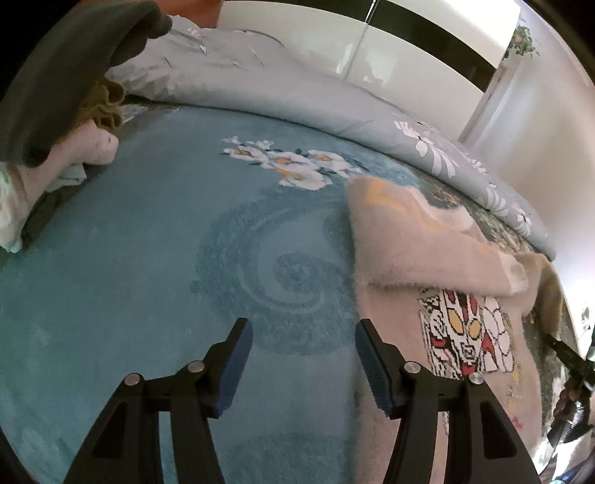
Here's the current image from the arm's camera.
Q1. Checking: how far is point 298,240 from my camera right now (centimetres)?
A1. About 22.6 cm.

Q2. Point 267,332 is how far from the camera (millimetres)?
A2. The depth is 160 mm.

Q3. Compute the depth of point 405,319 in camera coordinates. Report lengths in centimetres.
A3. 17.9 cm from the camera.

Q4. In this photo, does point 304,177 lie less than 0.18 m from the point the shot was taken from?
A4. No

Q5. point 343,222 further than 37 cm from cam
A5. No

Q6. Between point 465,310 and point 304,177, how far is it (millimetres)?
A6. Straight line: 266 mm.

